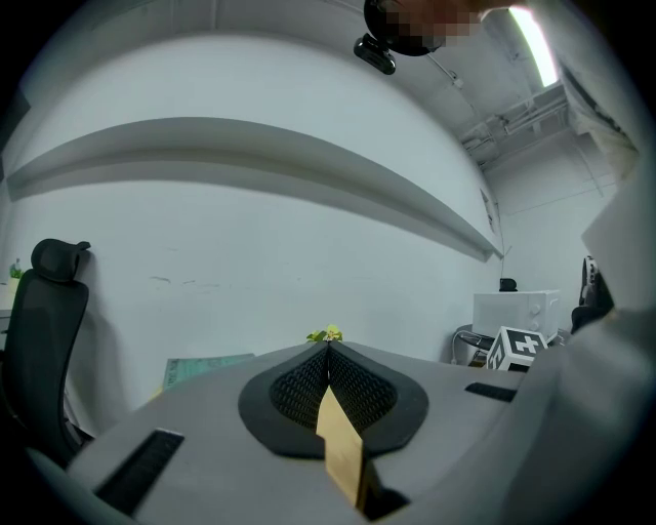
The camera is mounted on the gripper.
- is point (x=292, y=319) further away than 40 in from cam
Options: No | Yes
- No
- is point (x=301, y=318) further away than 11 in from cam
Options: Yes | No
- Yes
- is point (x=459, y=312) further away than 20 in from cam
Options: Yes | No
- Yes
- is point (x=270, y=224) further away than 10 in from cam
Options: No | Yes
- Yes
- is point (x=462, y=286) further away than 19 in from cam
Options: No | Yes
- Yes
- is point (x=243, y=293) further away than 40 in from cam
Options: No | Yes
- No
